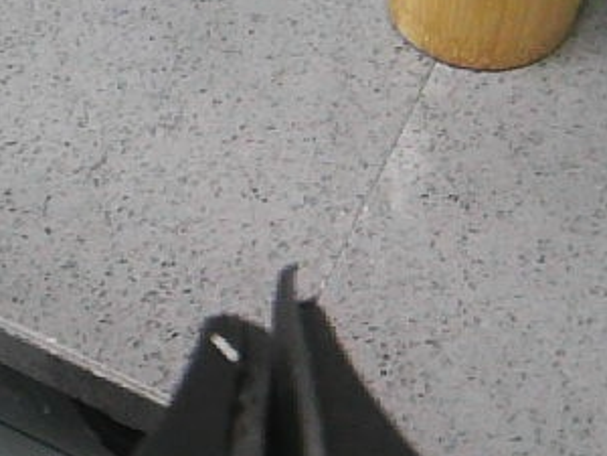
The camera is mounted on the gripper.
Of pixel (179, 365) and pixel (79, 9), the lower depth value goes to pixel (179, 365).
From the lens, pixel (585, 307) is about 35.4 centimeters away.
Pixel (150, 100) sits 40.0 centimeters from the camera.
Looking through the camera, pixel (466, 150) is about 38.8 centimeters away.
